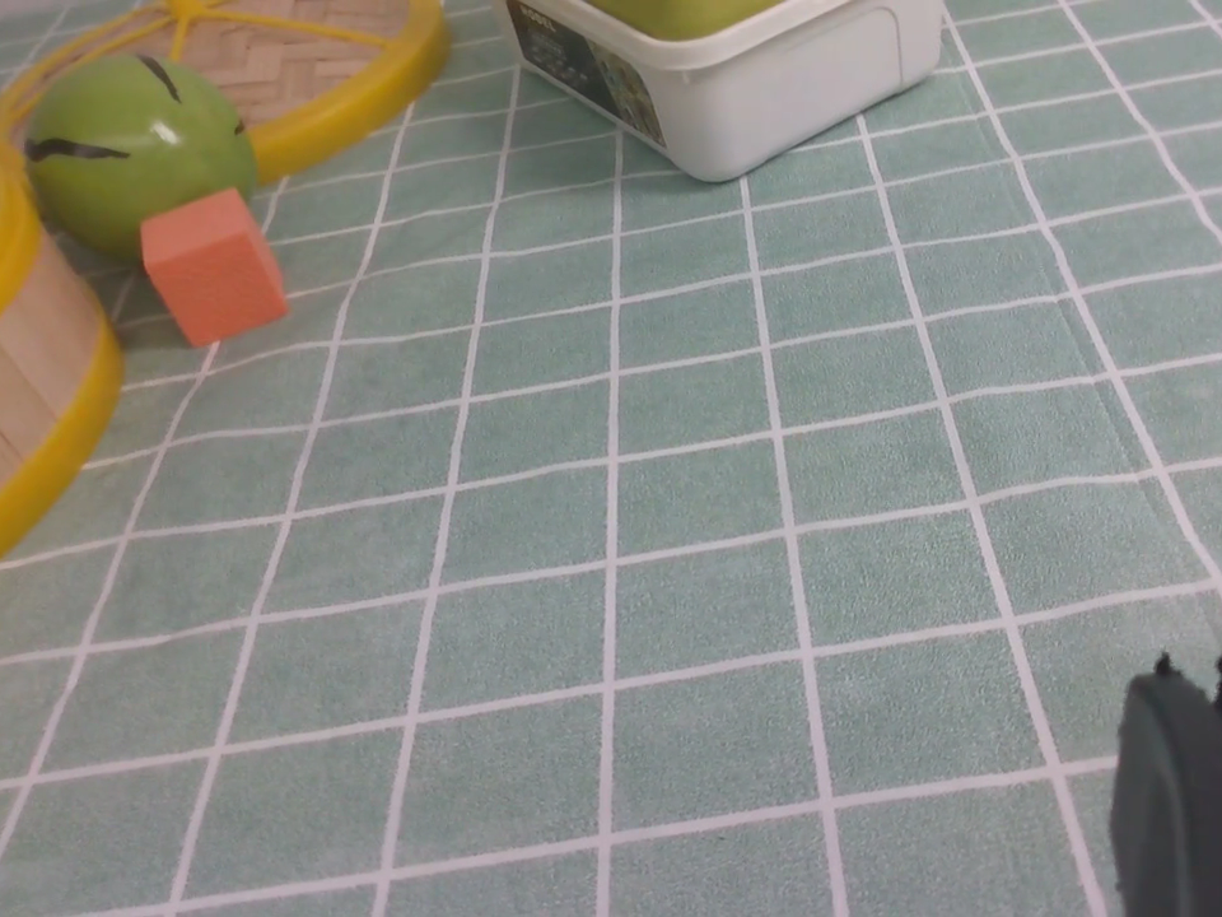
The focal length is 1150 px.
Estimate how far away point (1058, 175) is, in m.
0.397
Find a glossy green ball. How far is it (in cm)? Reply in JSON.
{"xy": [135, 135], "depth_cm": 40.6}
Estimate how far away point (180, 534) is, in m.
0.343
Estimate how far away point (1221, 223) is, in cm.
36.4
